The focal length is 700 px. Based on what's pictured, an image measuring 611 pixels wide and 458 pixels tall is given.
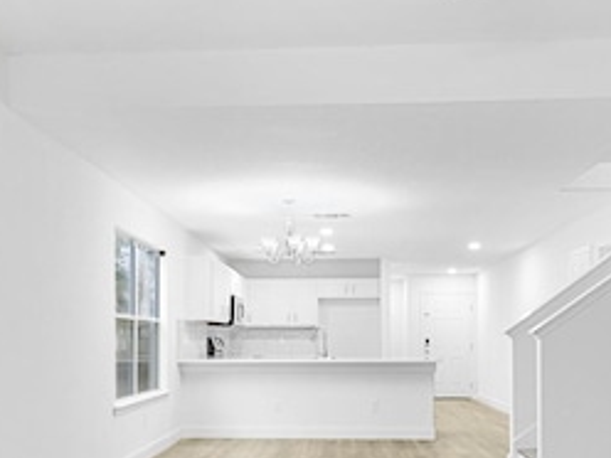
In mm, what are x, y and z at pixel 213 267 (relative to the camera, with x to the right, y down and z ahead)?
(-1197, 533, 8980)

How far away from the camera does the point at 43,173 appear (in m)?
4.27

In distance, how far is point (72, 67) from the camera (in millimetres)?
3949

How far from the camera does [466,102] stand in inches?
152

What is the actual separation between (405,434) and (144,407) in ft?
9.94

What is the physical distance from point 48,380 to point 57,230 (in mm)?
950

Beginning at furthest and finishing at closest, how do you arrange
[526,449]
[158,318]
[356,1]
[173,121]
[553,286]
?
[553,286]
[158,318]
[526,449]
[173,121]
[356,1]

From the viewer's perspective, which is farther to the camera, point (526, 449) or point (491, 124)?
point (526, 449)

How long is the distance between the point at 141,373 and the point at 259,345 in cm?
466

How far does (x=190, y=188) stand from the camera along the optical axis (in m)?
5.99

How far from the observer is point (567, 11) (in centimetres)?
350

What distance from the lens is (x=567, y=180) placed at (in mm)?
5764

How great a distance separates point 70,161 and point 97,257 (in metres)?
0.79

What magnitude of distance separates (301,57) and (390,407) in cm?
492

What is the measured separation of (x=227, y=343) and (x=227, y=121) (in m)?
6.94

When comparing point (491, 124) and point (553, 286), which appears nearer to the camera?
point (491, 124)

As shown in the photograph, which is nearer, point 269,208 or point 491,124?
point 491,124

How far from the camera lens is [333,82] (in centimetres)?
387

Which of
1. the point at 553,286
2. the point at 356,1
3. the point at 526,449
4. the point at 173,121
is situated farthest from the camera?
the point at 553,286

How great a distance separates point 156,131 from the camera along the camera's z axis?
4342 millimetres

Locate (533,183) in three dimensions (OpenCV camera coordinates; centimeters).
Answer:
(187, -34, 590)

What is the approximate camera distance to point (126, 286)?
244 inches

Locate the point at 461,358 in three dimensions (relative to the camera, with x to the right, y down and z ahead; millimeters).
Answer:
(2942, 2493, 13026)
